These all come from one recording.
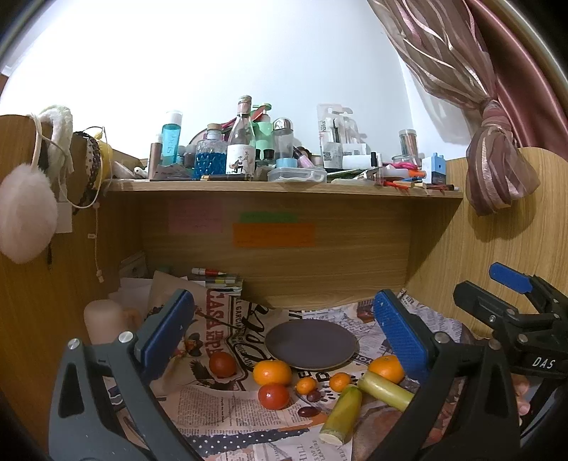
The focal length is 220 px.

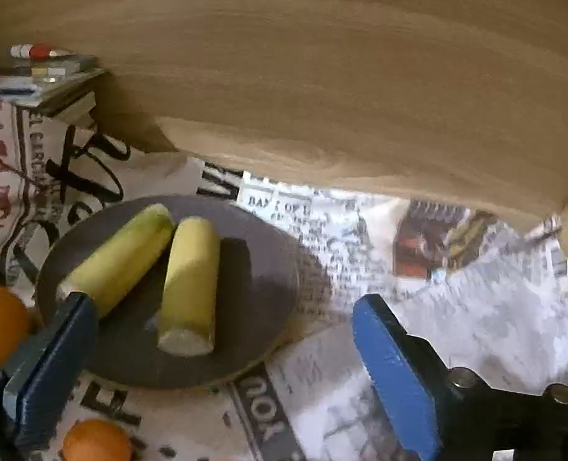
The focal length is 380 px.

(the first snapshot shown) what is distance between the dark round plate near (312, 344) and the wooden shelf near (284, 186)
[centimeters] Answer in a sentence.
Going straight from the dark round plate near (312, 344) to the wooden shelf near (284, 186) covers 33.3 cm.

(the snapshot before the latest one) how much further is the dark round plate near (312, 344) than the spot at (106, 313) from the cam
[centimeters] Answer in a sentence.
The front-to-back separation from the spot at (106, 313) back to the dark round plate near (312, 344) is 17.9 cm.

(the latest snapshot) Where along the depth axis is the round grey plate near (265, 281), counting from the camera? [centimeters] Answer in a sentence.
The range from the camera to the round grey plate near (265, 281) is 27.7 cm.

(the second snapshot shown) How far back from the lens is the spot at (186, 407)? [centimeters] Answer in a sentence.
From the lens, the spot at (186, 407) is about 20.6 cm away.

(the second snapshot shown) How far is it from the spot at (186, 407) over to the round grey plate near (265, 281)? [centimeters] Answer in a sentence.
The distance of the spot at (186, 407) from the round grey plate near (265, 281) is about 10.8 cm.

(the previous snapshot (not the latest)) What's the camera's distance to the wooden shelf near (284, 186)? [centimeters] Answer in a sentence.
Seen from the camera, the wooden shelf near (284, 186) lies at a depth of 31.8 cm.

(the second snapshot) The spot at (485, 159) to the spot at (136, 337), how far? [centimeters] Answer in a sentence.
The spot at (485, 159) and the spot at (136, 337) are 32.5 cm apart.

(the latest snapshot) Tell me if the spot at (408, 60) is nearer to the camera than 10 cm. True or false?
False

